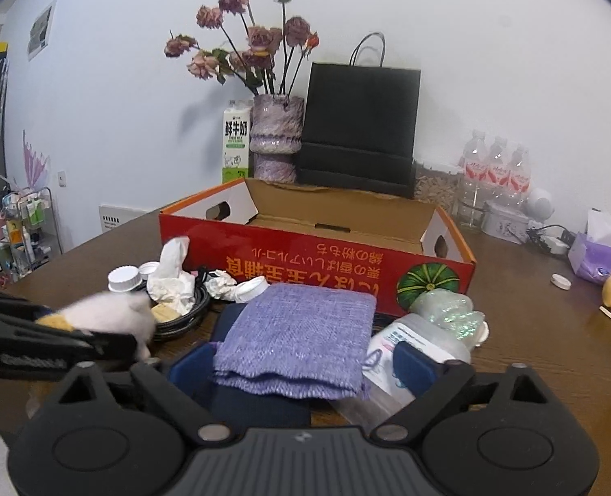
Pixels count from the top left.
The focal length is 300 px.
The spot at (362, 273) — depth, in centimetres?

26.9 centimetres from the camera.

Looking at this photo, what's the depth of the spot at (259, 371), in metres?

About 0.147 metres.

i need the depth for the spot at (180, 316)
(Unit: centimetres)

About 23.4 centimetres from the camera.

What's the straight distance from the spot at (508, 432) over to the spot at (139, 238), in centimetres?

Just about 48.7 centimetres.

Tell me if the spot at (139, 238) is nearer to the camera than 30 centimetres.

No.

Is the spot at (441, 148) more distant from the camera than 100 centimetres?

No.

